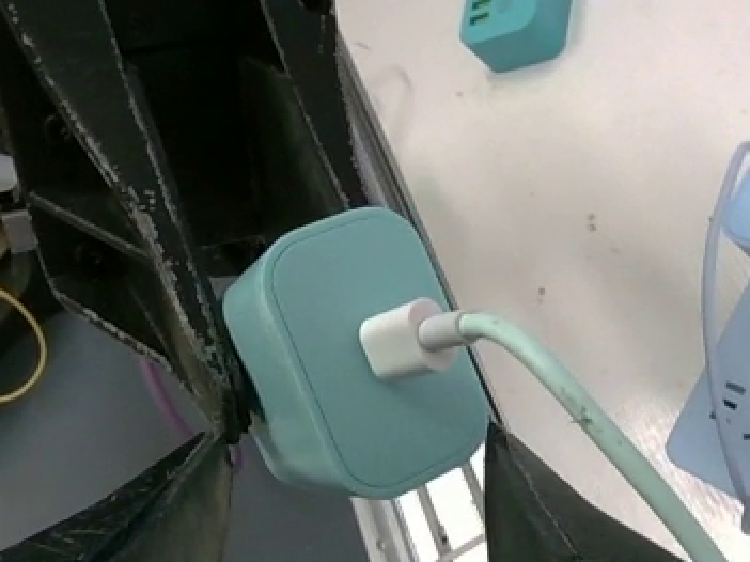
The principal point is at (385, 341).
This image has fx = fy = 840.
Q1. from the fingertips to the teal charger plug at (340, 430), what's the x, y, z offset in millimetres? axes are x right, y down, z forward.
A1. (-1, -6, -28)

